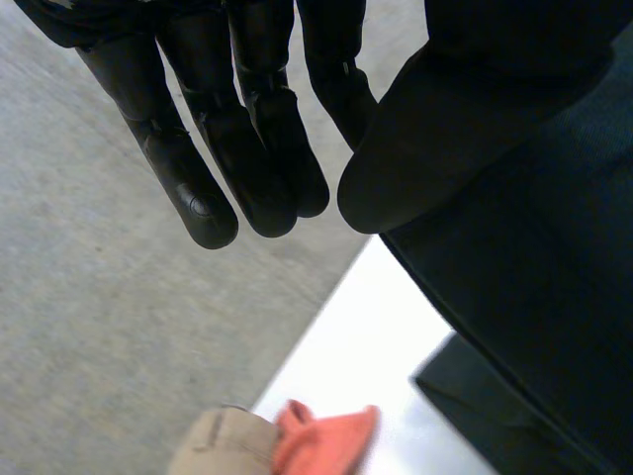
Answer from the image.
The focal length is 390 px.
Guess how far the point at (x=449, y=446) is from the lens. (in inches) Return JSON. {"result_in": 10.2}
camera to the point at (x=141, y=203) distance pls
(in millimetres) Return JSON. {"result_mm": 556}
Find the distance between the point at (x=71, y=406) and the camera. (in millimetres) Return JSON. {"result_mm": 507}
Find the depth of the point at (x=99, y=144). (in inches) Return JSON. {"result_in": 21.3}
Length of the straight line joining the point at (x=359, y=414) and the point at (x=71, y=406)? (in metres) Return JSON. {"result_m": 0.400}
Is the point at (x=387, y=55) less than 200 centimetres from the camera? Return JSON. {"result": true}
